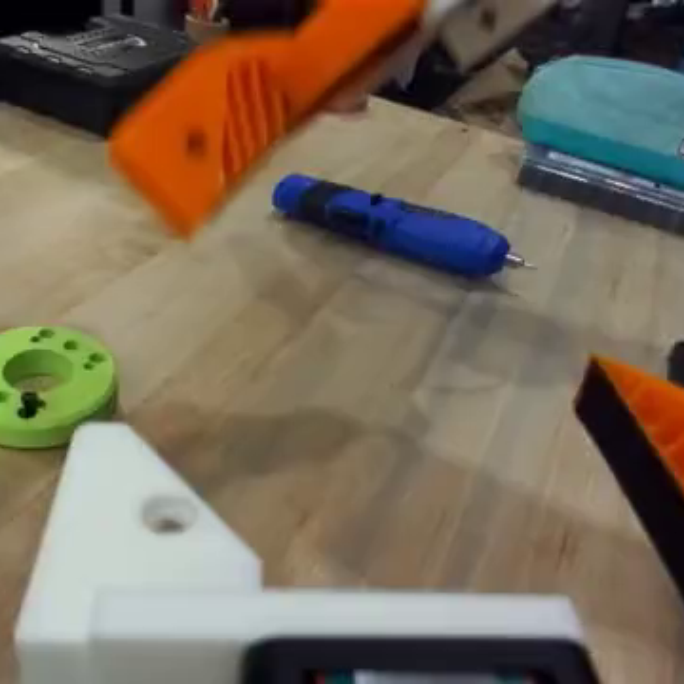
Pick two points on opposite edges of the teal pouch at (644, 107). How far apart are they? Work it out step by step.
Real size ≈ 11.5 cm
Edge pixels: (626, 170), (656, 68)
Size in the image = √((656 - 626)² + (170 - 68)²) = 106 px
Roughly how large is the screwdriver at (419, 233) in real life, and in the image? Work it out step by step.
Real size ≈ 23.8 cm
Edge pixels: (273, 192), (533, 266)
Size in the image = √((533 - 273)² + (266 - 192)²) = 270 px
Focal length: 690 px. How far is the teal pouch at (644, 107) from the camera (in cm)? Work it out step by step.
Distance = focal length × real size / size in the image = 690 × 11.5 / 106 = 74.9 cm
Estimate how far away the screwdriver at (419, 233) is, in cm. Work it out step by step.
Distance = focal length × real size / size in the image = 690 × 23.8 / 270 = 60.8 cm
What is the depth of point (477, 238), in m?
0.558
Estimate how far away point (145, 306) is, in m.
0.487
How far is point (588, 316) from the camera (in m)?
0.559
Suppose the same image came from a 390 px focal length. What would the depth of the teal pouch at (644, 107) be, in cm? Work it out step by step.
Distance = focal length × real size / size in the image = 390 × 11.5 / 106 = 42.3 cm
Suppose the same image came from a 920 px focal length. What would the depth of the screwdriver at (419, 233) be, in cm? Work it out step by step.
Distance = focal length × real size / size in the image = 920 × 23.8 / 270 = 81.1 cm
